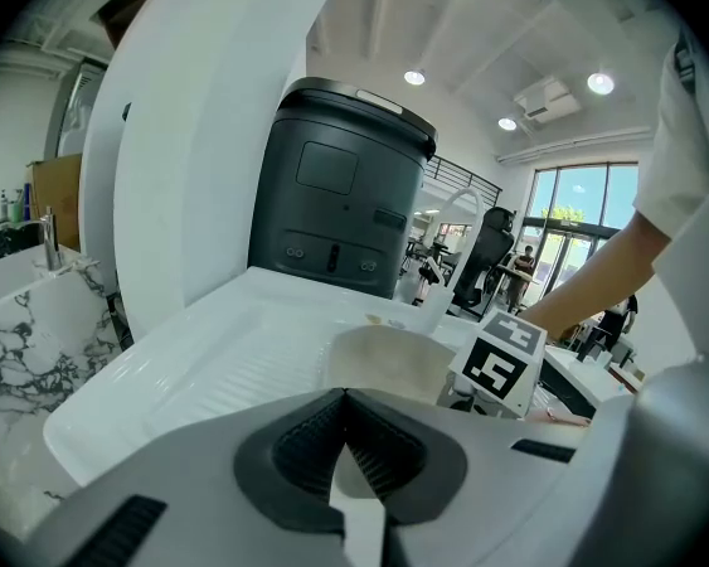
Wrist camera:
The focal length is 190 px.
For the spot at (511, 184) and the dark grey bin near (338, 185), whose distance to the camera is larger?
the spot at (511, 184)
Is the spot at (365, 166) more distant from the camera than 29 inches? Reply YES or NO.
NO
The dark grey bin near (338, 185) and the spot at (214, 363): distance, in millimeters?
492 millimeters
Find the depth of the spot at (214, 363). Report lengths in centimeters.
20.1 centimeters
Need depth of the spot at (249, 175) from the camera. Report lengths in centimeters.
35.9 centimeters
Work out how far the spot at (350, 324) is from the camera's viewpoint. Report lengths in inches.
14.7 inches
